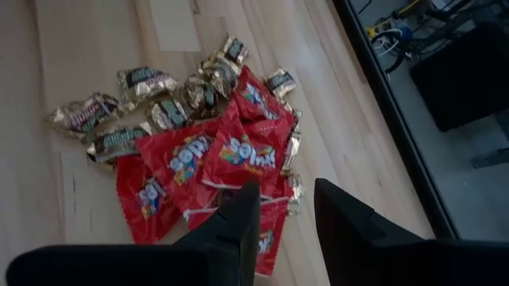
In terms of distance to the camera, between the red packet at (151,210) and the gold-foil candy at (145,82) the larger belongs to the gold-foil candy.
